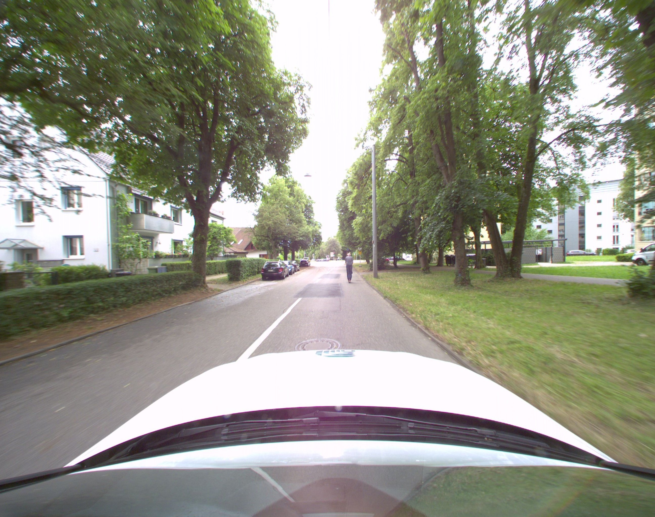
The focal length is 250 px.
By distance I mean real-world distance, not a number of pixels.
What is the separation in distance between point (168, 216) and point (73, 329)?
51.3ft

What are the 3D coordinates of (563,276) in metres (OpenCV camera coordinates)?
(13.50, 1.10, 14.29)

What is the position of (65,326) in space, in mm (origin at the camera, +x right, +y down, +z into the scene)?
(-6063, 1551, 5581)

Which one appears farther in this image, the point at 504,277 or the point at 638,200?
the point at 504,277

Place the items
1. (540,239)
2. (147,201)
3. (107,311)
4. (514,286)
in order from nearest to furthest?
(107,311), (514,286), (147,201), (540,239)

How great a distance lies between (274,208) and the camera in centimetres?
3135

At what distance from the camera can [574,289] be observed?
9380 mm

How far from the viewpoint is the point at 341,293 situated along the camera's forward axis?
35.8 feet

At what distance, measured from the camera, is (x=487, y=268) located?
2198cm

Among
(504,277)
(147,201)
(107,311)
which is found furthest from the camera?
(147,201)

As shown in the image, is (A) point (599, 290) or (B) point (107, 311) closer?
(B) point (107, 311)

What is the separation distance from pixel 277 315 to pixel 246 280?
11.4m

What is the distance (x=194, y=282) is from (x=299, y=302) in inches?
220

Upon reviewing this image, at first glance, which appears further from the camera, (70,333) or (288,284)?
(288,284)

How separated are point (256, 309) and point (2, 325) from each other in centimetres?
493

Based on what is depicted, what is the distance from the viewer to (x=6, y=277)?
764 cm

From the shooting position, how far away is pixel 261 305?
27.4 feet

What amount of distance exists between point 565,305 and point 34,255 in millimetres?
25676

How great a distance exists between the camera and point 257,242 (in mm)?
39041

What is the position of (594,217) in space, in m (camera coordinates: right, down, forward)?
(62.88, -9.28, 58.65)

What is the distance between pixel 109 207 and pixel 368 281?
16.4 meters

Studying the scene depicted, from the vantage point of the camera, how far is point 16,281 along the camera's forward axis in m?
7.85

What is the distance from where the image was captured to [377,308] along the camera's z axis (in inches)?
295
